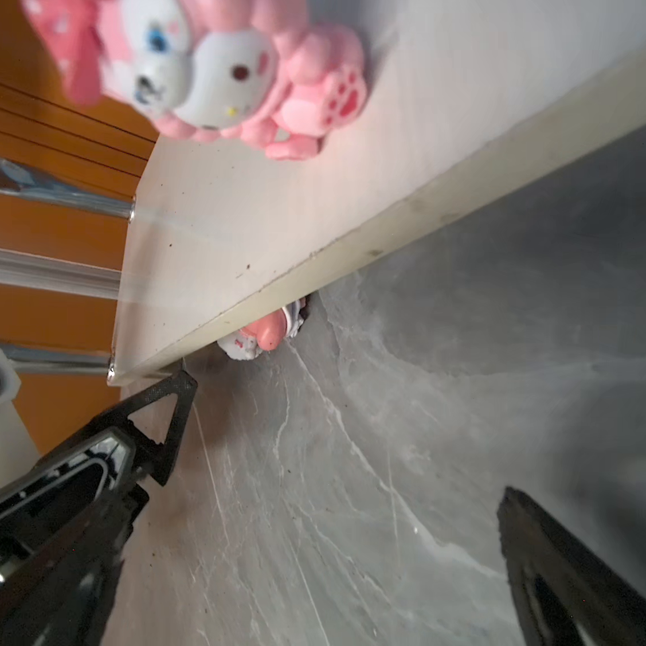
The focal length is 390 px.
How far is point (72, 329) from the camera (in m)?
0.717
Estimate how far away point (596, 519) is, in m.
0.096
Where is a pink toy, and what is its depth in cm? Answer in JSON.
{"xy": [192, 38], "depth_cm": 7.1}
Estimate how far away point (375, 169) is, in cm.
8.6
